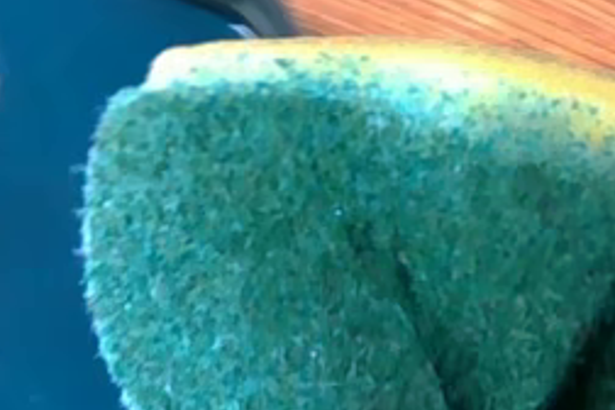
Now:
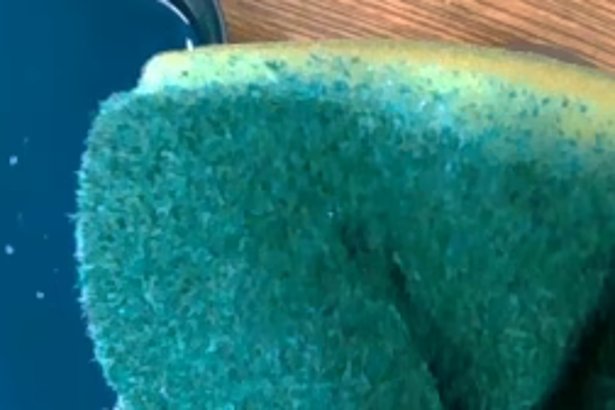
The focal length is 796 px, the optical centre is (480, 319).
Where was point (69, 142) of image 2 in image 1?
hidden
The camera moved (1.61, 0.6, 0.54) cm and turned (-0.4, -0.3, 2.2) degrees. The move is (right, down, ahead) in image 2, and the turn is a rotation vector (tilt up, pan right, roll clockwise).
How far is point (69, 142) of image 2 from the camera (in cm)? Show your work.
Same point in image 1: hidden, so can't triangulate
Depth by eye ≈ 21.5 cm
